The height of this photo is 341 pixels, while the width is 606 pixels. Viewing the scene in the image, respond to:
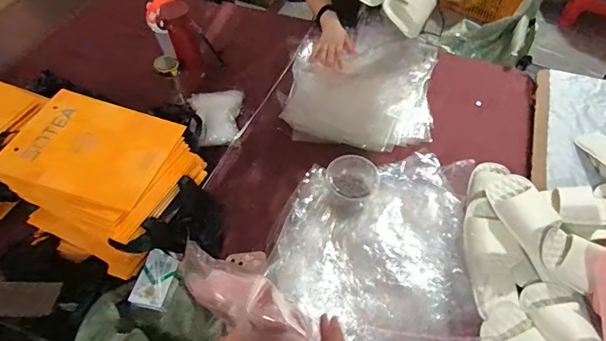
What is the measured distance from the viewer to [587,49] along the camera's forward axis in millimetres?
1940

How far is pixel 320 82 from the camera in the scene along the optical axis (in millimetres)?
1044

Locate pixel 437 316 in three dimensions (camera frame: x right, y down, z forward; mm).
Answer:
(242, 262, 679)

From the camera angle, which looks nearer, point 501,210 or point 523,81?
point 501,210

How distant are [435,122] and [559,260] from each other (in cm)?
43.6

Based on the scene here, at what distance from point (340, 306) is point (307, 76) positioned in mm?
593

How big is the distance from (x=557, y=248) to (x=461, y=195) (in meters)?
0.21

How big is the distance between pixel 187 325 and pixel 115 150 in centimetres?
35.3

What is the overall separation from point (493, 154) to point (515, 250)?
0.28 m

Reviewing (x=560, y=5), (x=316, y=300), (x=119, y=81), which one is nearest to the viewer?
(x=316, y=300)

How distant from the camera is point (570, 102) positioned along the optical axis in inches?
39.86

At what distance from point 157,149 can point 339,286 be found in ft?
1.38

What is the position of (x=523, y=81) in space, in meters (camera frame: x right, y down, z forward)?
(0.628, -0.252, 1.074)

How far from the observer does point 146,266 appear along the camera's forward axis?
0.77m

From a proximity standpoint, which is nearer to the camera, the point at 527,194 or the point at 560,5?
the point at 527,194

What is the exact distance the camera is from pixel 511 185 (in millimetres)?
794

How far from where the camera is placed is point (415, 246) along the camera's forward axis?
2.497 feet

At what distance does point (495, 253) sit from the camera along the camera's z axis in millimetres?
754

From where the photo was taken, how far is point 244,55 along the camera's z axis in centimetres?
113.2

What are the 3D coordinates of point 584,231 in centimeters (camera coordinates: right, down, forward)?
(58.0, 12.5, 75.8)

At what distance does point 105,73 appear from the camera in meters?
1.18

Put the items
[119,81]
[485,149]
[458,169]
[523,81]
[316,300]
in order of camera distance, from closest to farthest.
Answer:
[316,300], [458,169], [485,149], [523,81], [119,81]

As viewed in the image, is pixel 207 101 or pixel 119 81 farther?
pixel 119 81
